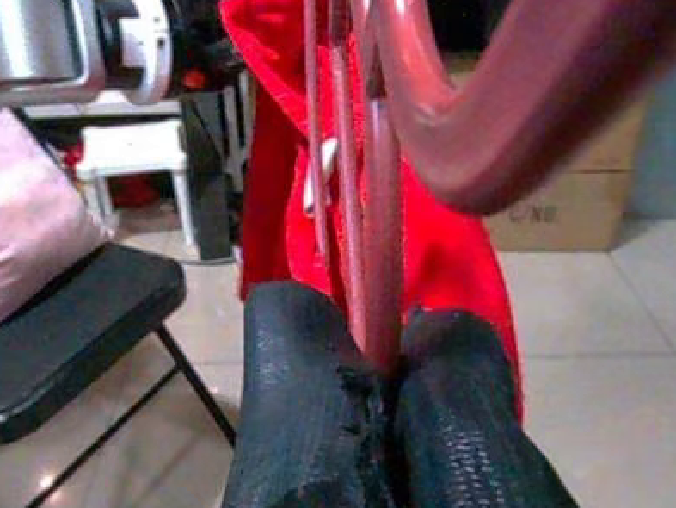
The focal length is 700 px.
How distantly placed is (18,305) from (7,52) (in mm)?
663

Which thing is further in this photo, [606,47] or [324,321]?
[324,321]

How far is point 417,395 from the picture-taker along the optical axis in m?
0.074

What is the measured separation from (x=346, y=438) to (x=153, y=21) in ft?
1.156

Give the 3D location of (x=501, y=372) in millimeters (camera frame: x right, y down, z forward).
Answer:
(19, 14, 80)

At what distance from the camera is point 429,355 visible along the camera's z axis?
0.080 m

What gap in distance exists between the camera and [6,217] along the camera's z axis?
876 millimetres

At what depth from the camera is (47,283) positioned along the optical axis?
0.962 metres

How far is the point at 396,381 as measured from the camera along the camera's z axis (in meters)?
0.082

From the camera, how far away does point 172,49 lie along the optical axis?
0.378 m

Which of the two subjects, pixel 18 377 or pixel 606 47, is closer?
pixel 606 47

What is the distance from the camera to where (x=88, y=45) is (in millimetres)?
356

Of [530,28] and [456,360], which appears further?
[456,360]

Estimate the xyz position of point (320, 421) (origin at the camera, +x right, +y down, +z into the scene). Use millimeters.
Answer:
(-2, 16, 66)

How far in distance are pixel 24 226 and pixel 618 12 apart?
94.9 cm

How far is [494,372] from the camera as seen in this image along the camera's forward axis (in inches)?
3.09

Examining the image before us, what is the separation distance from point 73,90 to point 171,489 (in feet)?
2.887

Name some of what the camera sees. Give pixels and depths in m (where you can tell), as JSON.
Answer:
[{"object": "pink hanger", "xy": [375, 159]}, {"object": "black folding chair", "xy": [33, 374], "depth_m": 0.815}]
